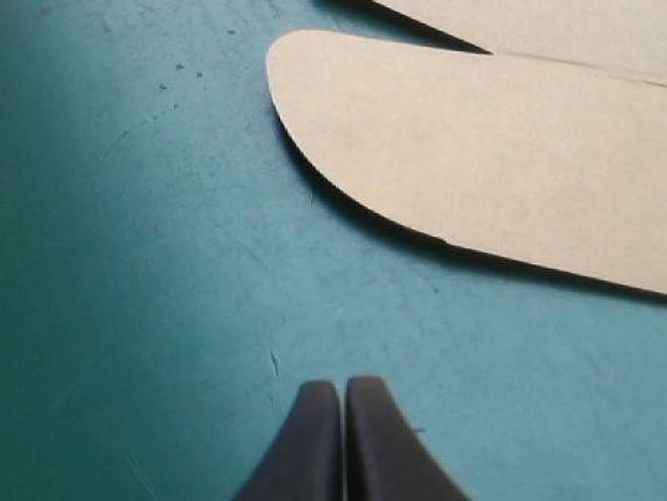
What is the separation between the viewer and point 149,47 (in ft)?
1.10

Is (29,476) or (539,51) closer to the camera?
(29,476)

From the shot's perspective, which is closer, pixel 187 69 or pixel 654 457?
pixel 654 457

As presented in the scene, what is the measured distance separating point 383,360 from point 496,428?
4.3 cm

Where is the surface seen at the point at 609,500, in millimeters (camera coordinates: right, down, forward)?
(85, 77, 224)

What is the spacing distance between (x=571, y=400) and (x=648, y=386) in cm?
2.6

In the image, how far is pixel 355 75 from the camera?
31.7cm

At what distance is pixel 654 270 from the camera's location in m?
0.26

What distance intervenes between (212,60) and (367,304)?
5.59 inches

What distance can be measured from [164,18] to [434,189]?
15.9 centimetres

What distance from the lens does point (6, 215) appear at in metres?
0.29

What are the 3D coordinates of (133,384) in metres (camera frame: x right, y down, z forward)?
(-0.069, 0.046, 0.249)

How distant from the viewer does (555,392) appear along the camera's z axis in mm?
242

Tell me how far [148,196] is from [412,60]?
130 mm

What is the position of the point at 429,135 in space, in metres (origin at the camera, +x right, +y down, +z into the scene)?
(0.040, -0.048, 0.299)

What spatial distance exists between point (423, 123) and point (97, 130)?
0.14 meters

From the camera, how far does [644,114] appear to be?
0.30 m

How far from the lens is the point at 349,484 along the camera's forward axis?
10.3cm

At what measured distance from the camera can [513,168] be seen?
0.29m

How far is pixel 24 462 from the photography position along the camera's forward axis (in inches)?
9.33
